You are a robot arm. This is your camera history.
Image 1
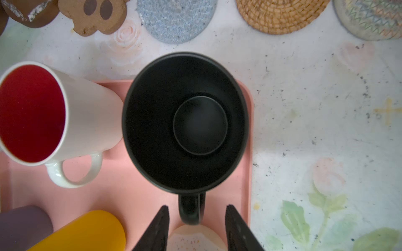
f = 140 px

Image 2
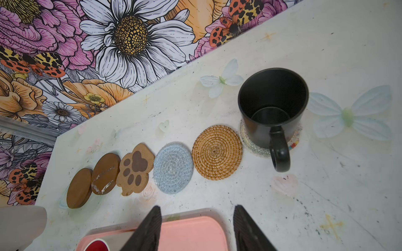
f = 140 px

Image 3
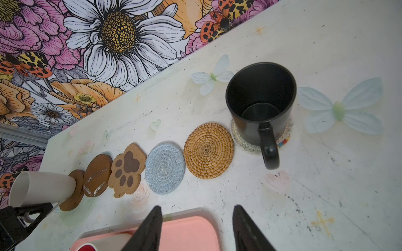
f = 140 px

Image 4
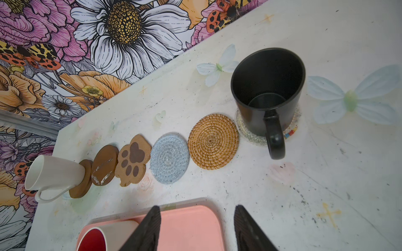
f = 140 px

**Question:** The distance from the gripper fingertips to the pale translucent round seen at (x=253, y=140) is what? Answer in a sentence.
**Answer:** The gap between the jaw tips and the pale translucent round seen at (x=253, y=140) is about 19 cm.

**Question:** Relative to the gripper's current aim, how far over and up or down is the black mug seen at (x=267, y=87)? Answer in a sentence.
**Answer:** For the TCP to aim directly at the black mug seen at (x=267, y=87), the required in-plane correction is 12 cm right and 5 cm up.

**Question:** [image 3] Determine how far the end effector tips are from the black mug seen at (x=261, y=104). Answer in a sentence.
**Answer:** Measured from the fingertips, the black mug seen at (x=261, y=104) is 22 cm away.

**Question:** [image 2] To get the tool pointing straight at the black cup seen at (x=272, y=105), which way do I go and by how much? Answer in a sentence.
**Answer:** The end effector points straight at the black cup seen at (x=272, y=105) after shifting 14 cm right and 2 cm up.

